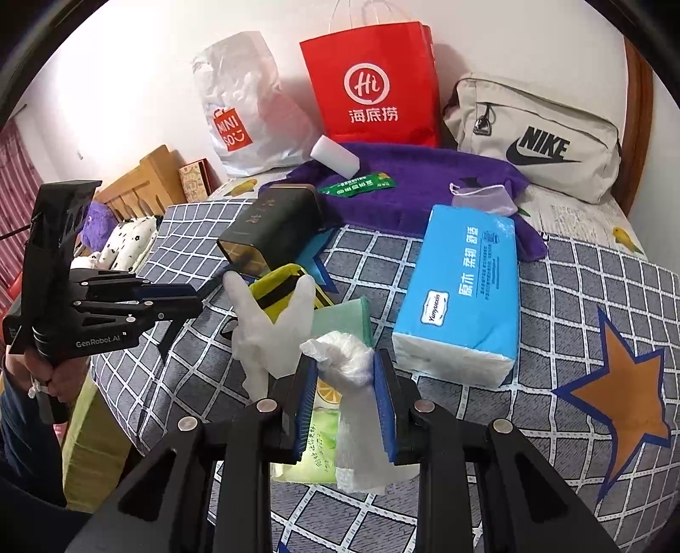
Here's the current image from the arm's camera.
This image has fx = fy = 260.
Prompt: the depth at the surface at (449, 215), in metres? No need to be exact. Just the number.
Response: 0.23

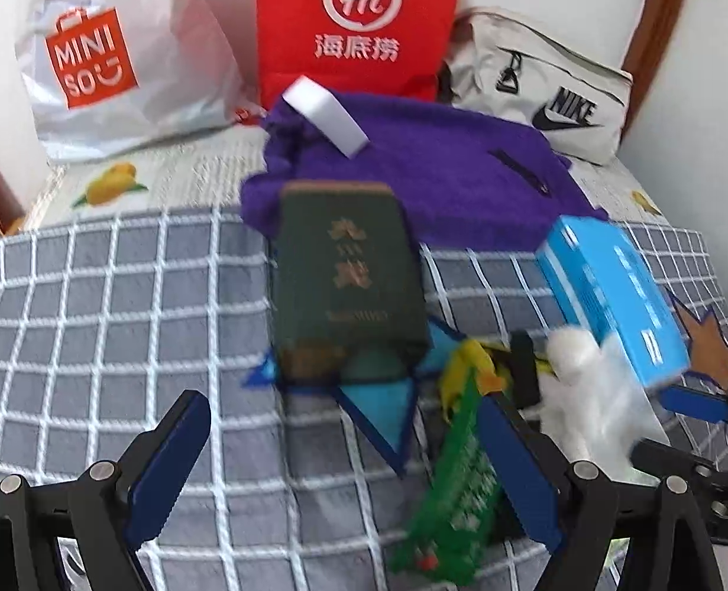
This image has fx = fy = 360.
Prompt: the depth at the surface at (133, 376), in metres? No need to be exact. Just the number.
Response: 0.20

